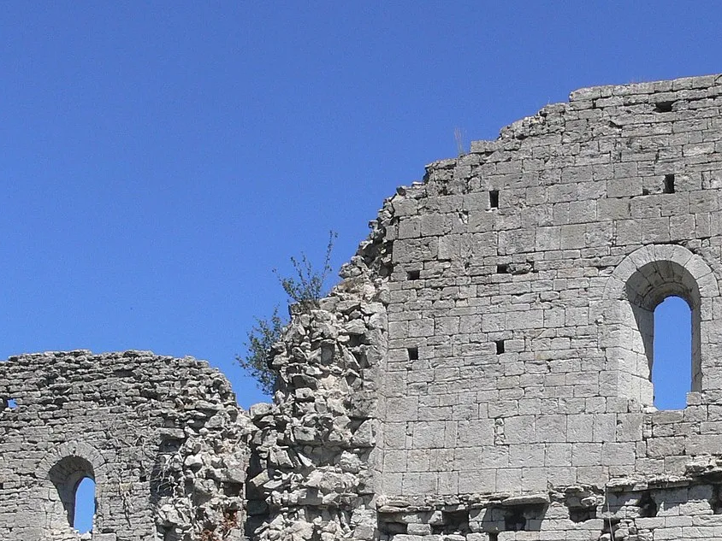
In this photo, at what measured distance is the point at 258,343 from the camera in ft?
106

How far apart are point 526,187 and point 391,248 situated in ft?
5.67

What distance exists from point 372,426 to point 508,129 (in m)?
3.72

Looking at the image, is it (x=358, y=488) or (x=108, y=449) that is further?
(x=108, y=449)

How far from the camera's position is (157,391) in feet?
73.5

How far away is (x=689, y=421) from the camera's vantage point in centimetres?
1664

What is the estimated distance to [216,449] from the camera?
21.3 metres

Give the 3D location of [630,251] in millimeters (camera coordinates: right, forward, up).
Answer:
(2907, 17484, 210)

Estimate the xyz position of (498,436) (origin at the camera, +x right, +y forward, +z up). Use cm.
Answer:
(148, 1748, -179)

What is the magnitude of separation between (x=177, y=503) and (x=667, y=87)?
27.3 feet

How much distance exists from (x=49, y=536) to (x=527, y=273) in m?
8.43

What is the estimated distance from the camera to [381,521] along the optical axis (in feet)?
58.1

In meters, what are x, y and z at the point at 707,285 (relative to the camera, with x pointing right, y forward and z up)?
(3.66, 17.01, -0.14)

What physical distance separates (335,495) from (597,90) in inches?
212

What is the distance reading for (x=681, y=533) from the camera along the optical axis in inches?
642

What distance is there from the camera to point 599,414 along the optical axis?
56.0 ft

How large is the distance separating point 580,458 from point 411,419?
2.03 metres

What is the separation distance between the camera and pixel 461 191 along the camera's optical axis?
60.9ft

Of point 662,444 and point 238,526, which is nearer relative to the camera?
point 662,444

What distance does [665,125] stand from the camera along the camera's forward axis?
17.8 meters

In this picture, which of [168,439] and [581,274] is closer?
[581,274]
